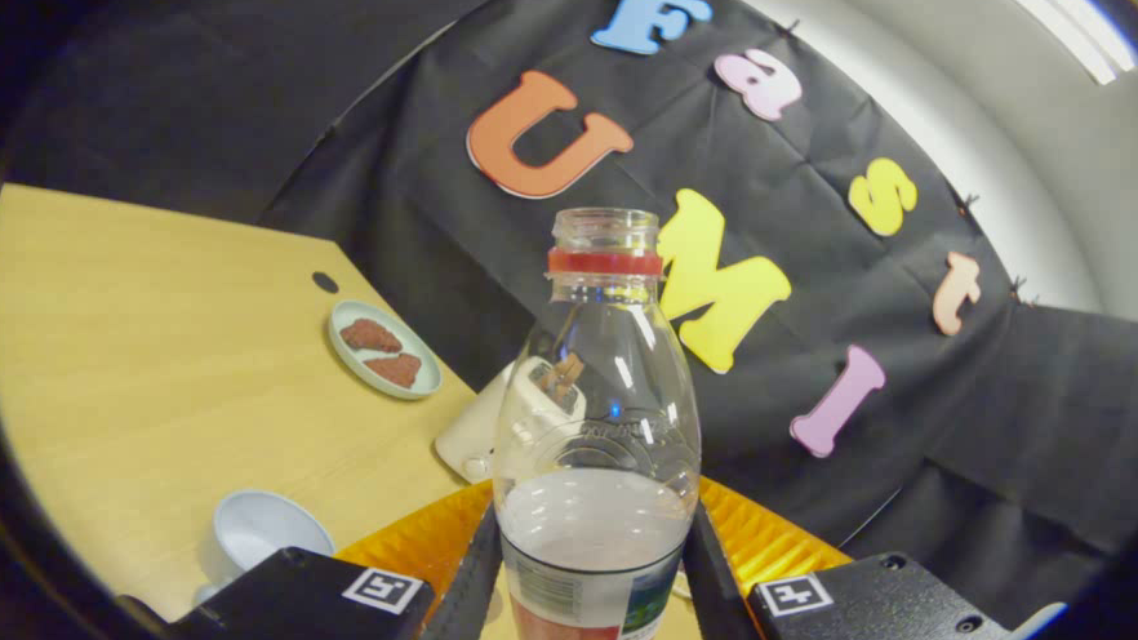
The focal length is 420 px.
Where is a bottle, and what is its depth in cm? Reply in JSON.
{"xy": [598, 453], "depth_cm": 9.4}
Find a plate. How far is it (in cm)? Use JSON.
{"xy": [351, 311], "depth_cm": 60.4}
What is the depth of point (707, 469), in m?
0.875
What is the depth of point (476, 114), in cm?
82.8
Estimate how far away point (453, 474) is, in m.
0.468
